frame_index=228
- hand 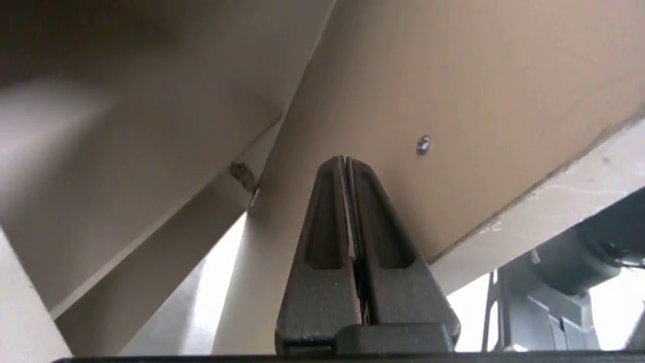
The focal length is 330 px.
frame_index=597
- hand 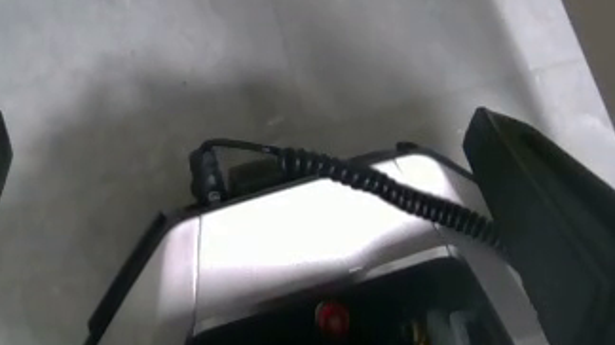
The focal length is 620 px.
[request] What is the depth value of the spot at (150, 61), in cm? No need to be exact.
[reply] 69
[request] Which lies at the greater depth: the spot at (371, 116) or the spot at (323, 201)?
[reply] spot at (371, 116)
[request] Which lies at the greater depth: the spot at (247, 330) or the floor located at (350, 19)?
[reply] floor located at (350, 19)
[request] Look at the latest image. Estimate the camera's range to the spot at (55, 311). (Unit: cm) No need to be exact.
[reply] 71
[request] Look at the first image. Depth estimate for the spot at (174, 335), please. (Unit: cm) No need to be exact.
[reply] 60
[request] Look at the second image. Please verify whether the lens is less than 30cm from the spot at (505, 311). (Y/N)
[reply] N.
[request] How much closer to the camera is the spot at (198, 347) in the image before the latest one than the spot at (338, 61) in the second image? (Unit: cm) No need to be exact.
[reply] 13
